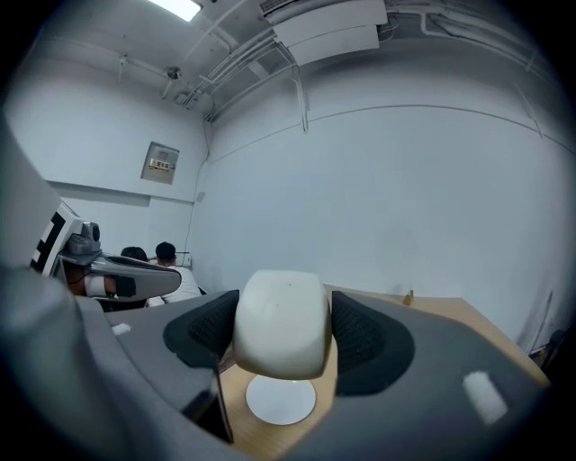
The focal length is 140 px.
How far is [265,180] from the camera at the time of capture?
1159mm

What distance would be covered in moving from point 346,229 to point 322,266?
286mm

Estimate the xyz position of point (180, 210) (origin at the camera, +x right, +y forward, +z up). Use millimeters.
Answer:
(-1460, 1580, 251)

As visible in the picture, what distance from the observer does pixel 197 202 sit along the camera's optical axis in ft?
5.679

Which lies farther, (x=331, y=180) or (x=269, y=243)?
(x=269, y=243)

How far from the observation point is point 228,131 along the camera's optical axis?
5.015 ft

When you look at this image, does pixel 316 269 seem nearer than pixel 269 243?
Yes

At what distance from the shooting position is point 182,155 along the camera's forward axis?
1463mm

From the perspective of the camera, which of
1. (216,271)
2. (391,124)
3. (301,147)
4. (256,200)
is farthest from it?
(216,271)

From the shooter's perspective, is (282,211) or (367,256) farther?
(282,211)

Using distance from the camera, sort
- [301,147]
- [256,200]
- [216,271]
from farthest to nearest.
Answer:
1. [216,271]
2. [256,200]
3. [301,147]

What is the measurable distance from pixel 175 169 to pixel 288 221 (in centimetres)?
170.8

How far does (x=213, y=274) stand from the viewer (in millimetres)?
1535

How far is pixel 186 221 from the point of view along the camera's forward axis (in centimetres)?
166.6

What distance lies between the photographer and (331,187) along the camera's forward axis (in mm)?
864

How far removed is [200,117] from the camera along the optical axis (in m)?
1.516

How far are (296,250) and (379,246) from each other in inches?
21.50

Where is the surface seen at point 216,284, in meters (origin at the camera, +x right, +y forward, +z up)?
(-0.872, 1.504, -0.684)

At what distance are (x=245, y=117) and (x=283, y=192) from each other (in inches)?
48.24

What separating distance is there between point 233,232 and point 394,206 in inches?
53.70

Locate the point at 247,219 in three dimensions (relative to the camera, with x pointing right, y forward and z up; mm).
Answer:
(-367, 1243, 87)

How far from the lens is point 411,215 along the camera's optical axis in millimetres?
615

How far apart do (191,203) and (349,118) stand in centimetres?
208.2
